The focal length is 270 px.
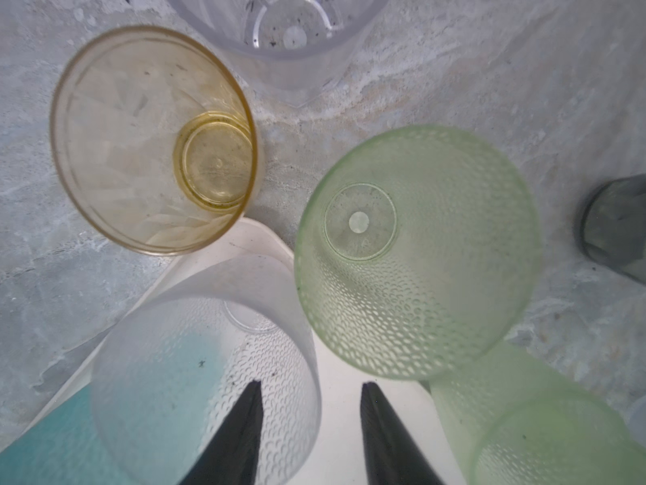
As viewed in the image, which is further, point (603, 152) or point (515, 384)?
point (603, 152)

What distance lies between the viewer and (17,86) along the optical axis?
0.157 metres

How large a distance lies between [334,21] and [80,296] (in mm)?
236

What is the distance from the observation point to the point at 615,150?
18.2 cm

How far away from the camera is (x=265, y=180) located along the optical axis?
174 millimetres

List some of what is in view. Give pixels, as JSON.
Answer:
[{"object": "clear dimpled tumbler", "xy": [179, 357]}]

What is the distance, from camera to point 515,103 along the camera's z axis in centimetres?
17.4

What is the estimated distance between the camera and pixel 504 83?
17.1 cm

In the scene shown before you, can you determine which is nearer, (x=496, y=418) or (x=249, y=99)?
(x=496, y=418)

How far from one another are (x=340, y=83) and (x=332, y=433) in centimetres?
23.2

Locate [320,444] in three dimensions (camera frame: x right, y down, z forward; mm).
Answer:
(-3, 146, 210)

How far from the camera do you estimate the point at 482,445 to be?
0.124 metres

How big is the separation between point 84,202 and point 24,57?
0.451 ft

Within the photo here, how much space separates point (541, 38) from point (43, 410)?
0.410m

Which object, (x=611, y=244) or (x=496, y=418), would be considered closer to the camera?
(x=496, y=418)

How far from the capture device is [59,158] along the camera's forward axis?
0.093 metres

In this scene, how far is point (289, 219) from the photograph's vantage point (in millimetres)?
180

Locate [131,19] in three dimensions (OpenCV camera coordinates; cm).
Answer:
(-11.2, -12.2, 15.4)
